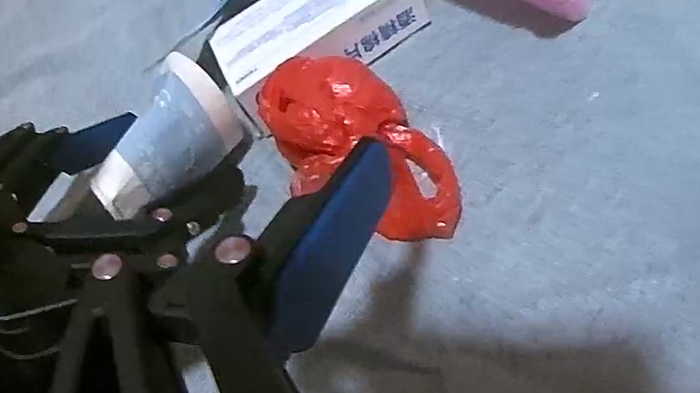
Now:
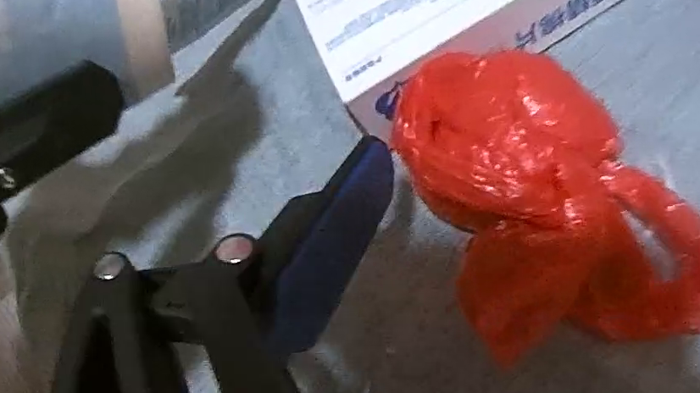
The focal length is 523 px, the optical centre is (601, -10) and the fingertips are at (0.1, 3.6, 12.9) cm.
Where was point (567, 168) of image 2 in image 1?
[353, 120]
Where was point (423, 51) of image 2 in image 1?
[281, 61]
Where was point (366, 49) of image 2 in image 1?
[249, 64]
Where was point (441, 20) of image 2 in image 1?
[293, 43]
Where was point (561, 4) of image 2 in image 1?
[374, 28]
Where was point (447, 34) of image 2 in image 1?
[296, 50]
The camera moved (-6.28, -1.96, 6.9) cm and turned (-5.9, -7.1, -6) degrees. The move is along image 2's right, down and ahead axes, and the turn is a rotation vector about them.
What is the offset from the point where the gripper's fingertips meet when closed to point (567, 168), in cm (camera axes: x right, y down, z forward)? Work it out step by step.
In image 1: (353, 120)
Lens distortion: too large to triangulate
Depth ≈ 11.0 cm
Right of the camera ≈ -0.8 cm
Down from the camera ≈ 3.9 cm
Offset = (right, down, depth) - fingertips = (-0.8, 3.9, 11.0) - (0.1, 3.6, 12.9) = (-0.9, 0.3, -1.9) cm
Between the fingers? yes
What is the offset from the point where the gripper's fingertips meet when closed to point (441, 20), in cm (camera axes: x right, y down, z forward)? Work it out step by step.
In image 1: (293, 43)
Lens distortion: too large to triangulate
Depth ≈ 14.2 cm
Right of the camera ≈ -4.5 cm
Down from the camera ≈ 0.9 cm
Offset = (right, down, depth) - fingertips = (-4.5, 0.9, 14.2) - (0.1, 3.6, 12.9) = (-4.6, -2.7, 1.3) cm
Between the fingers? no
